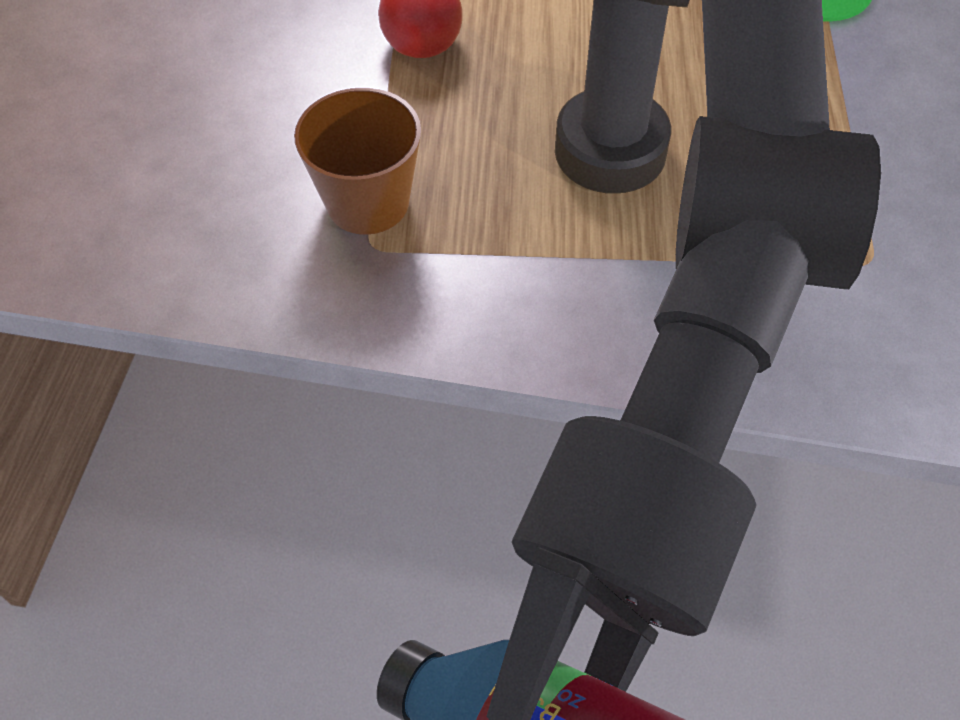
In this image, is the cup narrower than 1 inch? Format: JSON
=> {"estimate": false}
